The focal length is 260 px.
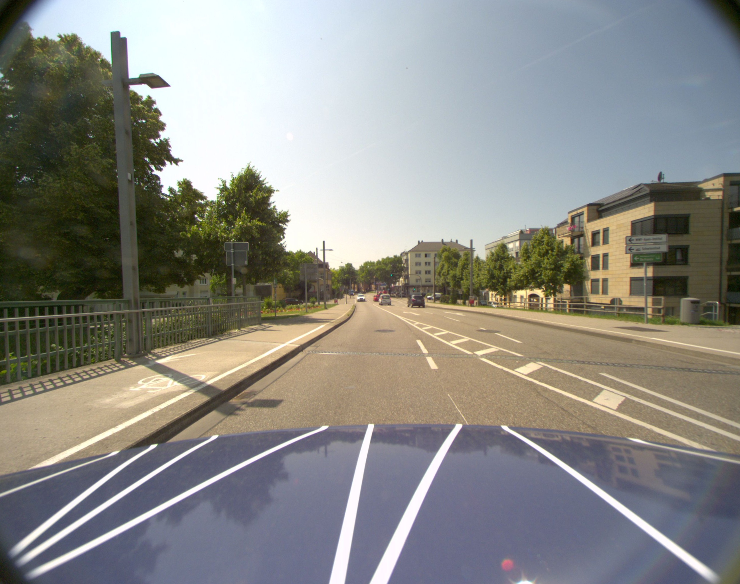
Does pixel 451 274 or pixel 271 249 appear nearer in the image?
pixel 271 249

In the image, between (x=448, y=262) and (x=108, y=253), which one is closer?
(x=108, y=253)

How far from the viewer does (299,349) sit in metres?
7.31

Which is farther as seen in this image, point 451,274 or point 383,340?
point 451,274

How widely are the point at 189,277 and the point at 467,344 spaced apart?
1847 centimetres

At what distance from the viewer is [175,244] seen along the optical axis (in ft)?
46.9

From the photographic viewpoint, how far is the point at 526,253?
2169 centimetres

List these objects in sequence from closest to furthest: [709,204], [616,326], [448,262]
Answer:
[616,326], [709,204], [448,262]

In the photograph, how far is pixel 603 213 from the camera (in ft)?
96.1

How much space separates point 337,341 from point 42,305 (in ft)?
58.0

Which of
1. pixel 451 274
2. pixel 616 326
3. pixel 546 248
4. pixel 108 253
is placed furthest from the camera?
pixel 451 274

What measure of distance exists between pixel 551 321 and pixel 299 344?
1249 cm

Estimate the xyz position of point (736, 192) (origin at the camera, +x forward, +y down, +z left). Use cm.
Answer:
(2234, -879, -3141)

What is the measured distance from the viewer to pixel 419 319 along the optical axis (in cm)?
1551

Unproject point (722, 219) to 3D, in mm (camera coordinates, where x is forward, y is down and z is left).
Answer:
(22171, -6456, -29972)

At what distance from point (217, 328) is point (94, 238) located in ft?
33.0

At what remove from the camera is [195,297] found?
49384mm

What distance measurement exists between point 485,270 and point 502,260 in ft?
7.47

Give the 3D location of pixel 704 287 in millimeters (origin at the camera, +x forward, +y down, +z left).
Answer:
(22503, -645, -28869)

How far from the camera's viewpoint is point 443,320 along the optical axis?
14.9 metres

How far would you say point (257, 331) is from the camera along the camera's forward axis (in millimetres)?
10553

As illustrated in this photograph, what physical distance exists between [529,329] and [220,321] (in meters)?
12.5

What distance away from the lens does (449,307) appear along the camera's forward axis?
30.5m
